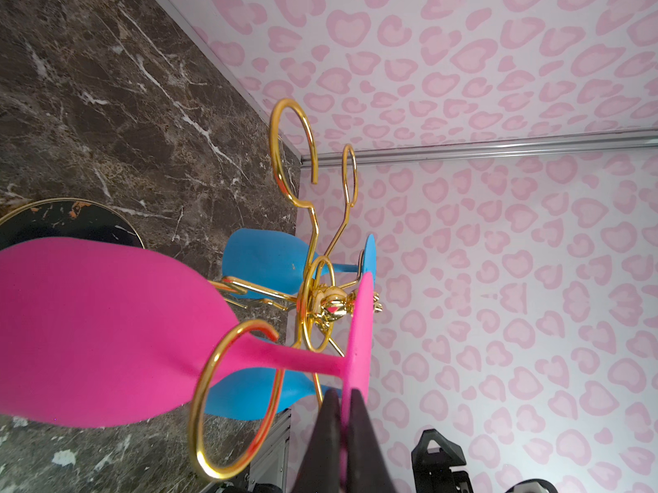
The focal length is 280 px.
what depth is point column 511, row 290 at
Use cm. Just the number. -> 70.6
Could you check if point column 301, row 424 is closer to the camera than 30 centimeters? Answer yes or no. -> no
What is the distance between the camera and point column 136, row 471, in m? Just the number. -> 0.391
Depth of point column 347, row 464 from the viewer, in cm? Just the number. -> 6.8
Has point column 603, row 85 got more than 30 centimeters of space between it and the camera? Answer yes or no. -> yes
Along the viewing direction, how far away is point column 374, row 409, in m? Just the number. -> 0.775
